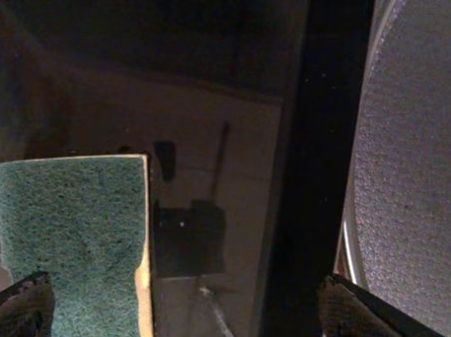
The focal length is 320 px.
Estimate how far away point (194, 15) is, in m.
0.156
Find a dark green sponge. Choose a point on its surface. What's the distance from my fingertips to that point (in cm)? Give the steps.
Where the fingertips would meet: pixel (183, 291), depth ≈ 9.5 cm
Dark green sponge: pixel (69, 200), depth ≈ 11.3 cm
Forward = object depth - fingertip depth = 11.3 - 9.5 = 1.8 cm
Right of the fingertips ≈ -4.1 cm
Down from the fingertips ≈ -2.6 cm
Total distance = sqrt(forward^2 + right^2 + down^2) = sqrt(1.8^2 + (-4.1)^2 + (-2.6)^2) = 5.2 cm
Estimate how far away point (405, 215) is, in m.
0.175
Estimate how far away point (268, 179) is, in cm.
16.5
